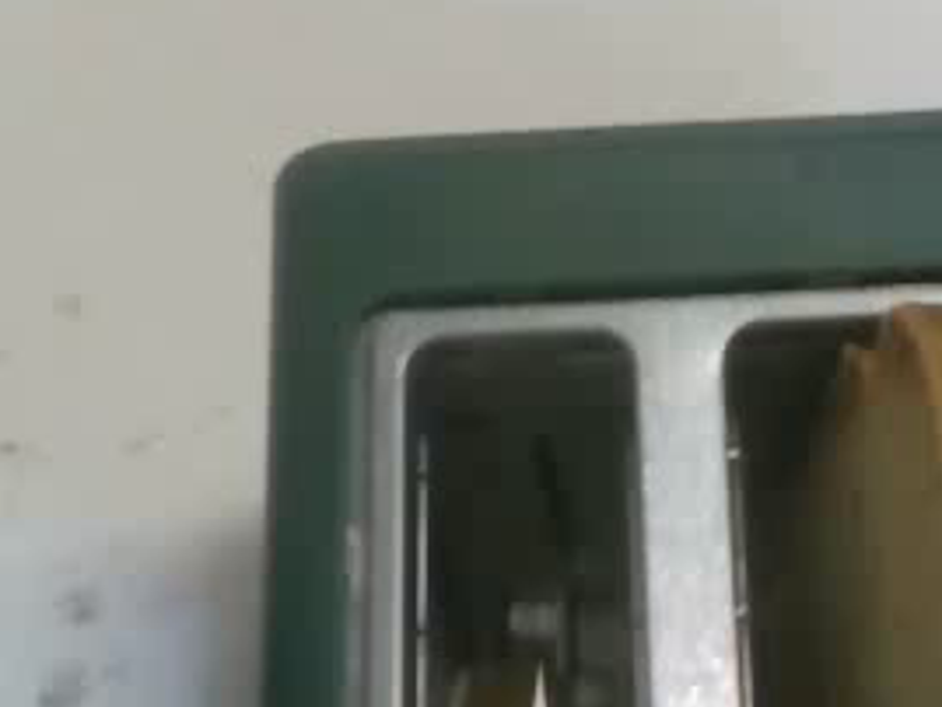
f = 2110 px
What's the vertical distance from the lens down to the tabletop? 45.0 centimeters
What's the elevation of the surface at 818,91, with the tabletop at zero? 0.0 centimeters
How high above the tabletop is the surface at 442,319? 15.7 centimeters
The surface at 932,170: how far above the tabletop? 15.9 centimeters
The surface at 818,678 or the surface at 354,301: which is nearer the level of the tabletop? The surface at 818,678
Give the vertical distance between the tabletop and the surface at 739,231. 15.8 centimeters
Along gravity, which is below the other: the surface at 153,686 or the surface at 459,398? The surface at 153,686
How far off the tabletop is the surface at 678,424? 15.7 centimeters
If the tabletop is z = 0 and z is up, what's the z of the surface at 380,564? 15.6 centimeters
